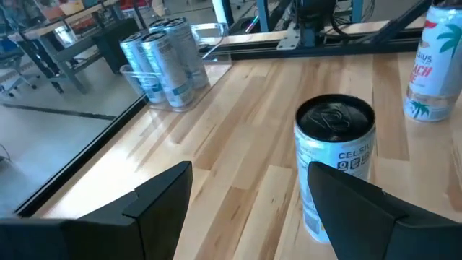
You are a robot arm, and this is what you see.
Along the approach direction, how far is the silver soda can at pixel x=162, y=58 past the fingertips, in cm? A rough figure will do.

38

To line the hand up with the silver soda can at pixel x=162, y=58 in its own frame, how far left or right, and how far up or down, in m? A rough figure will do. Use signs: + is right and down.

-0.15, -0.04

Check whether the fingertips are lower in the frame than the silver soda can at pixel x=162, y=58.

yes

